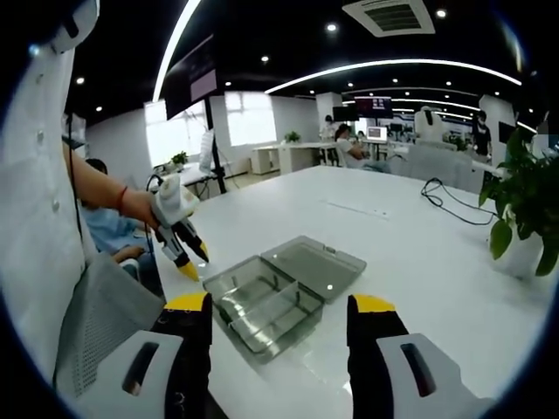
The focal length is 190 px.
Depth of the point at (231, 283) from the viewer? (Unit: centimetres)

roughly 30.2 cm

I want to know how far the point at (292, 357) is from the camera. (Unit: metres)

roughly 0.182 m

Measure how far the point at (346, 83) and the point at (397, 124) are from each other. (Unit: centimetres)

roughly 239.0 cm

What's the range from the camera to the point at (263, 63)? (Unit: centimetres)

roughly 348.6 cm

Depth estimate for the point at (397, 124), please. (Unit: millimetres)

roughly 5049 mm

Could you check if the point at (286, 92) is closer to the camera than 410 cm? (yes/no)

no

